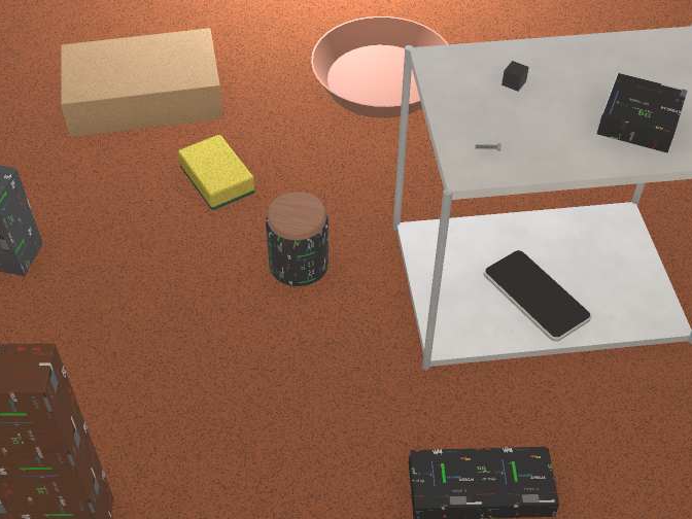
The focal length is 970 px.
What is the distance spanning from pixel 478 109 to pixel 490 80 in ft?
0.180

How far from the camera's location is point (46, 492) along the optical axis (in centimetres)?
102.7

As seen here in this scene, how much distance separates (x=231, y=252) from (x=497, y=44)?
1.588 feet

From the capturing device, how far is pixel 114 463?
118.7 centimetres

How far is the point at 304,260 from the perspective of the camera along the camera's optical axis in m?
1.319

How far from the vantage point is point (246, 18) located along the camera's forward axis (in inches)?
69.85

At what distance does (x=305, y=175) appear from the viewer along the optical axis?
4.960ft

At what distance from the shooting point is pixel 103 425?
4.006 feet

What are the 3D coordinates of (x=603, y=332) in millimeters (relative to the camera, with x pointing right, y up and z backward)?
(345, -97, -1307)

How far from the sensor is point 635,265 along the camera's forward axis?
4.537ft

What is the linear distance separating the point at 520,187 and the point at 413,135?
0.552m

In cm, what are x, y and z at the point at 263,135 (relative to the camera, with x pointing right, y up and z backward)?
(-13.4, 20.1, -157.1)

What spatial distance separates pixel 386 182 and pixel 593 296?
0.361m

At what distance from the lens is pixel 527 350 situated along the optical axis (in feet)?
4.219

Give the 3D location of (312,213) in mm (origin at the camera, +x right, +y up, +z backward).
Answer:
(-45, 62, -1305)

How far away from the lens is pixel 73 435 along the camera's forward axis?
3.206ft

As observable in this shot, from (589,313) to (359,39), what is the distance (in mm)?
676
